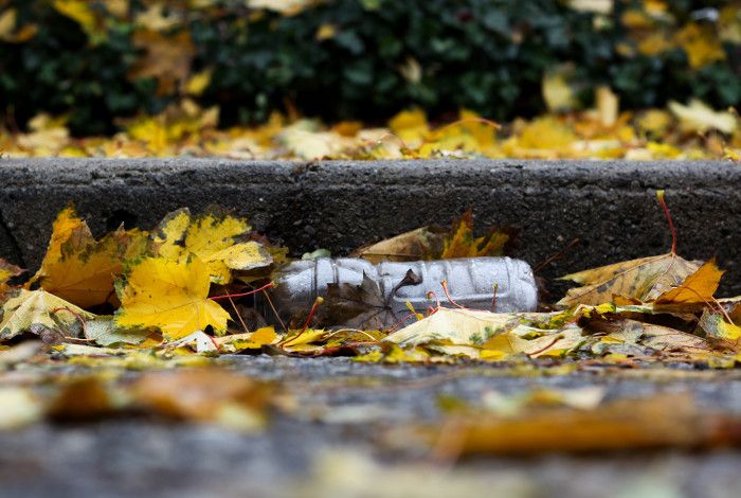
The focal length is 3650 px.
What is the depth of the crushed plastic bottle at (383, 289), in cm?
274.2
